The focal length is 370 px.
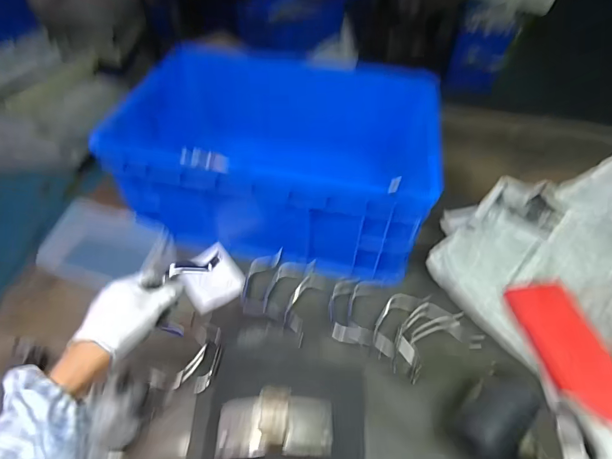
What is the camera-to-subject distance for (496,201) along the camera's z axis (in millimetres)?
733

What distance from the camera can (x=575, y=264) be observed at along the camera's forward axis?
2.084 feet

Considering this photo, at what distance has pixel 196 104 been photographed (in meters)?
0.801

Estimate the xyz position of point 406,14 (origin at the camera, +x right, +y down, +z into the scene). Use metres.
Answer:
(0.626, -1.334, 2.325)

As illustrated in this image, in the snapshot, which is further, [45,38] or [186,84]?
[45,38]

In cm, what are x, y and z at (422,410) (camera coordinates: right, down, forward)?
(16.6, 25.7, 53.2)

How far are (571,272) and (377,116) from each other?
46.8 cm

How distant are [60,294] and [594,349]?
0.858 metres

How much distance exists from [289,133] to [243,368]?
52.7 cm

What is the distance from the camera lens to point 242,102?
2.732 feet

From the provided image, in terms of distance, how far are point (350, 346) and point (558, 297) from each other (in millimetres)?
357

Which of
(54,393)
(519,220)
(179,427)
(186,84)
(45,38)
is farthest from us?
(45,38)

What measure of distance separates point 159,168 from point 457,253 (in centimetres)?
50.7

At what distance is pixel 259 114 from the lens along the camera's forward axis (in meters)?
0.844

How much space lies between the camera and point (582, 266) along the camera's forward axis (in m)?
0.628

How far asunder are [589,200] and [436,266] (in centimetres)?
30.7

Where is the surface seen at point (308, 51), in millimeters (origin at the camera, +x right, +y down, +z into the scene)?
(15, -1022, 2151)

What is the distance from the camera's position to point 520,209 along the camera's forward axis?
0.713 meters

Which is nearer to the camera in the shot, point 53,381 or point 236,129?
point 53,381

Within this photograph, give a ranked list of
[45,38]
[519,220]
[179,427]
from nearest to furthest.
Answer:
[179,427] → [519,220] → [45,38]

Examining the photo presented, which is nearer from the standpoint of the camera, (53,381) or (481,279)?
(53,381)

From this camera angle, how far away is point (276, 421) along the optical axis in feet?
1.344

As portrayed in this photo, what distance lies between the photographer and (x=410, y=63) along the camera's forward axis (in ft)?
8.167
